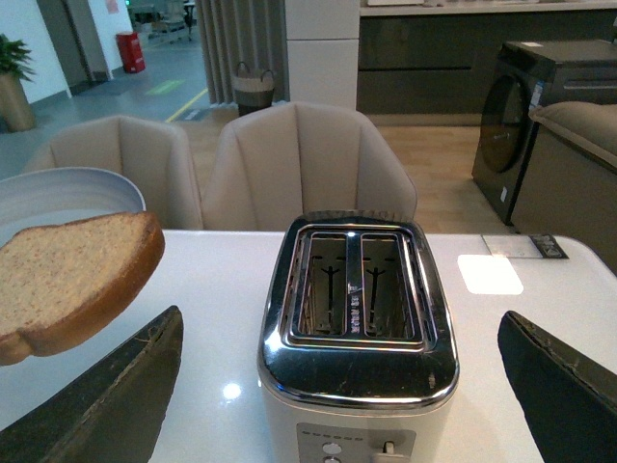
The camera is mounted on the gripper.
The toaster at (356,366) lies roughly 7.4in from the fingertips.
The along-axis distance from the fingertips to the bread at (67,280) works out to 3.7in.
